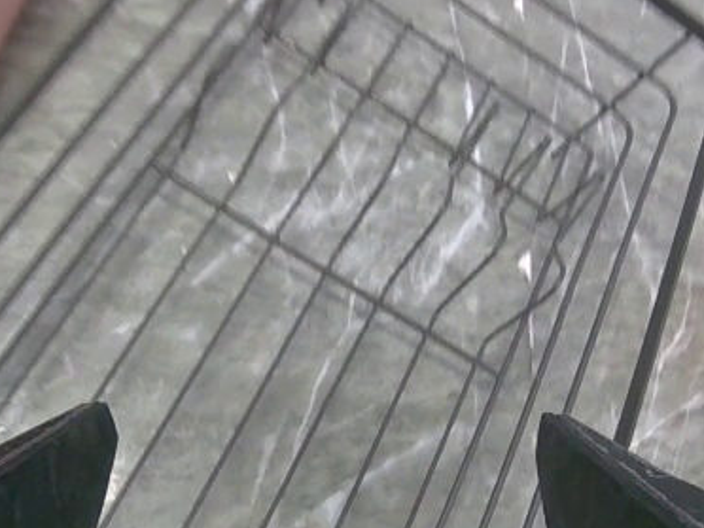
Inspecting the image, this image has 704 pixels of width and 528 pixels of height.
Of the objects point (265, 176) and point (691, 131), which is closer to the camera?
point (265, 176)

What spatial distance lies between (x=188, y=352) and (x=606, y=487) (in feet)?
0.913

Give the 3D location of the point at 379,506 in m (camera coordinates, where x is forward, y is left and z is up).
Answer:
(0.358, -0.014, -0.120)

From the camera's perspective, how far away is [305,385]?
0.370 m

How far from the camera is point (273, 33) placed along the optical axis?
0.449m

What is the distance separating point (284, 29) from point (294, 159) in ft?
0.286

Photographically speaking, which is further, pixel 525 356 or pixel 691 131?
pixel 691 131

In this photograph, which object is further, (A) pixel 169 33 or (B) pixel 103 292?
(A) pixel 169 33

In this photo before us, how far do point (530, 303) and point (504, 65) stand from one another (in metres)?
0.168

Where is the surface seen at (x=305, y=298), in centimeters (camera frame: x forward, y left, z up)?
(38.9, 2.4, -1.8)

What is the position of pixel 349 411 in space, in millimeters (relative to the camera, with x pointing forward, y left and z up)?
(372, 1, -75)

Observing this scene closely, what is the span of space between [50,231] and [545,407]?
277 millimetres

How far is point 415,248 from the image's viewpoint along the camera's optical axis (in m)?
0.421

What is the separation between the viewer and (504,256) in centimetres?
44.2

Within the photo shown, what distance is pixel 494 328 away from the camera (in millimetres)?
420

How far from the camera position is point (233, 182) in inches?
15.82

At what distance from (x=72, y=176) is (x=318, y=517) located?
20.8cm

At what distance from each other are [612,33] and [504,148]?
0.499ft

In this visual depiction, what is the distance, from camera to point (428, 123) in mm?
461

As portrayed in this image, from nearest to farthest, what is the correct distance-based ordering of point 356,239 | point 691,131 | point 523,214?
point 356,239 → point 523,214 → point 691,131

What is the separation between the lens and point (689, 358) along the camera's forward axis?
45.8 centimetres

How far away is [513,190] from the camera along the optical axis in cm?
46.0

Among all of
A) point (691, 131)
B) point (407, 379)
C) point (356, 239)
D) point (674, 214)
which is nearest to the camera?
point (407, 379)
